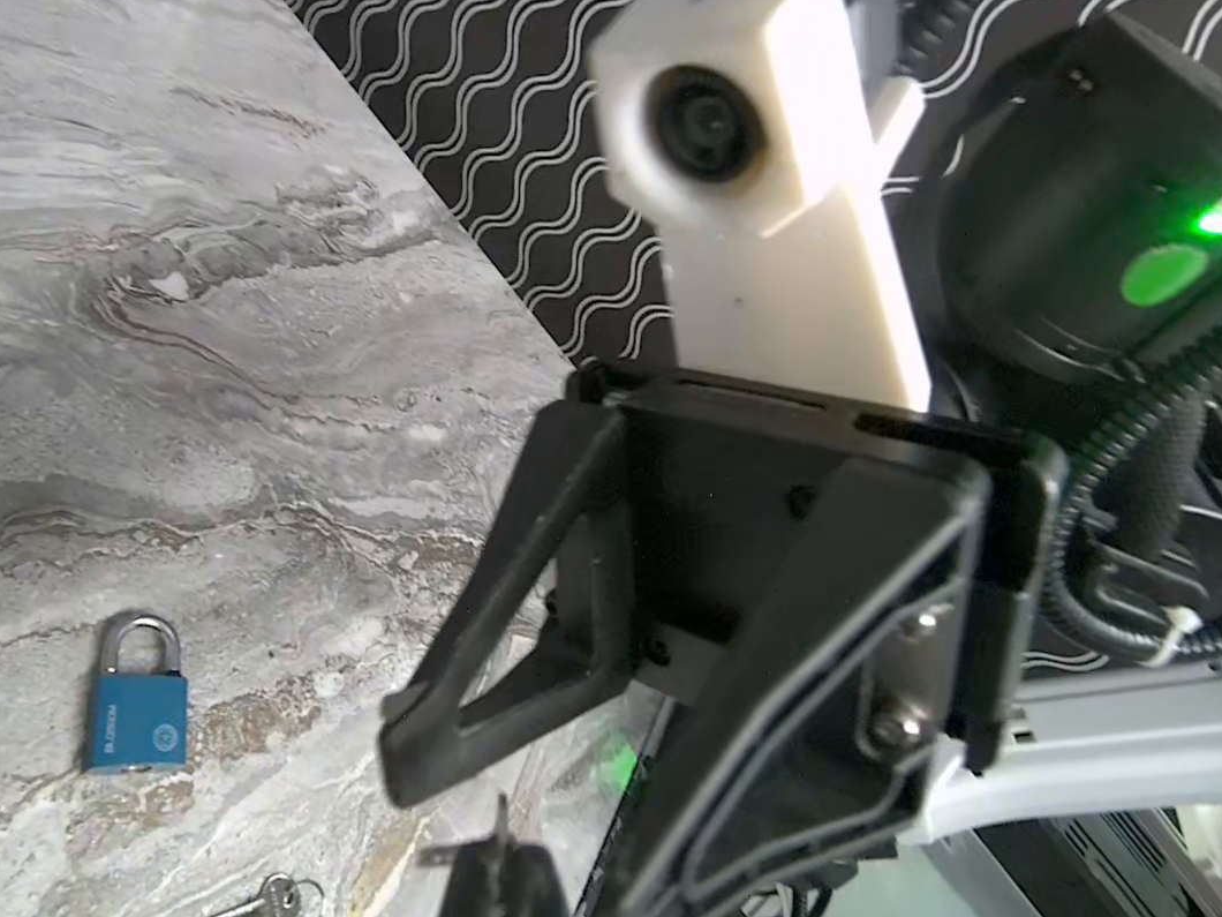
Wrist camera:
What is the length of the blue padlock at x=135, y=736 at its widest or tallest, whichever is longer? In centimeters, please. Round it.
6
Estimate the real-world distance between the small key at x=273, y=904 and the blue padlock at x=135, y=736. In centimeters, please. Round it.
9
